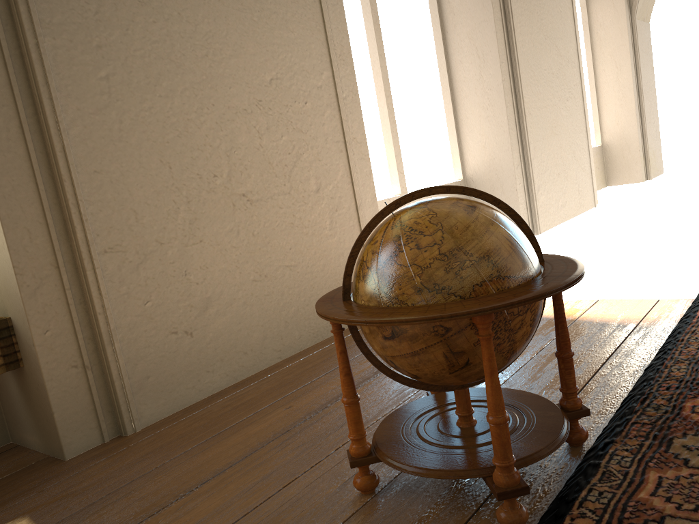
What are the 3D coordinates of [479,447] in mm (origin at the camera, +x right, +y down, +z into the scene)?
(602, 805, 2800)

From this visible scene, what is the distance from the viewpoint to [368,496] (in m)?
3.00

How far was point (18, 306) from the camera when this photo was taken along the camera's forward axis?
4.03m

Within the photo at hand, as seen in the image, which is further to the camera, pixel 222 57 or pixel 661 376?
pixel 222 57

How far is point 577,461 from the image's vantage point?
297cm

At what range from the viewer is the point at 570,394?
10.0ft

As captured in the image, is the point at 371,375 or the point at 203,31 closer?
the point at 371,375

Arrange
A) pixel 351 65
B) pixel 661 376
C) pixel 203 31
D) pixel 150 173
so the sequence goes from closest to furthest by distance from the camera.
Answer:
pixel 661 376 → pixel 150 173 → pixel 203 31 → pixel 351 65

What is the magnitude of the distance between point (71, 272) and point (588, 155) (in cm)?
1095

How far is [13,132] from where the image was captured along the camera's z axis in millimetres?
3973

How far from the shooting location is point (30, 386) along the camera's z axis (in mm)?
4235

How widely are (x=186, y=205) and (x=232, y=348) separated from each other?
50.1 inches

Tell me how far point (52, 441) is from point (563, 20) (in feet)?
37.3

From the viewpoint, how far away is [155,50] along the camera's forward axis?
471 centimetres

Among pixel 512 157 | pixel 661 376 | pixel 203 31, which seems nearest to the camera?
pixel 661 376

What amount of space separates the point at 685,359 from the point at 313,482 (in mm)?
2517

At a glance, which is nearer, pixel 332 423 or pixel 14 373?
pixel 332 423

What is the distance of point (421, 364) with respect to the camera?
2.66 meters

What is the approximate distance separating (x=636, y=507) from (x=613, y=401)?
44.9 inches

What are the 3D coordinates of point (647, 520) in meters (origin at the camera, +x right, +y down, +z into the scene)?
(1.18, 0.98, 2.39)

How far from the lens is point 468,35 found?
32.3 feet

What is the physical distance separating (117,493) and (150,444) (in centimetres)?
66

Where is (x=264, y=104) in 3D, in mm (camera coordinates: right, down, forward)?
(-782, -1566, 5571)
